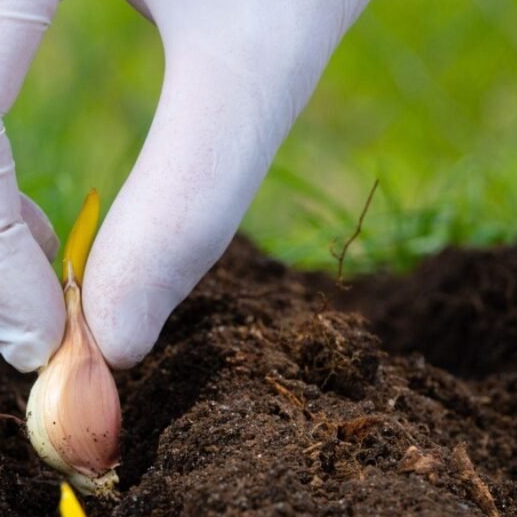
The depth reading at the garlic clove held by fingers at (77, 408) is 32.7 cm.
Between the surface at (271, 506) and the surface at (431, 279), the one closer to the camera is the surface at (271, 506).
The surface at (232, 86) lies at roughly 33.0 cm from the camera.
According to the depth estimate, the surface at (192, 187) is 33.0 cm from the camera.
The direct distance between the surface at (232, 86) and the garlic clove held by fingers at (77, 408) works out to 6.4 cm.
